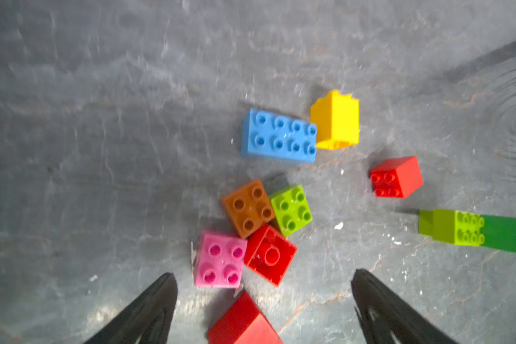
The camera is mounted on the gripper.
1. Which sideways nudge to the yellow brick at pixel (335, 110) is the risky one with the pink brick at pixel (221, 253) nearby, right or left from the camera's view?
1: left 2: right
1
2. Sliding the yellow brick at pixel (335, 110) toward the pink brick at pixel (221, 253)? Push it left or right, as the camera sees it?
1: right 2: left
2
